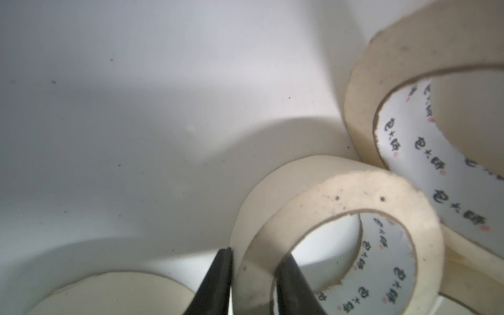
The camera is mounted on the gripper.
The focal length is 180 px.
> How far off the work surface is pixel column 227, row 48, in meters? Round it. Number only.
0.00
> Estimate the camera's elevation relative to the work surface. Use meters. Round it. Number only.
0.10
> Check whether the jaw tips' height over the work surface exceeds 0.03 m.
no
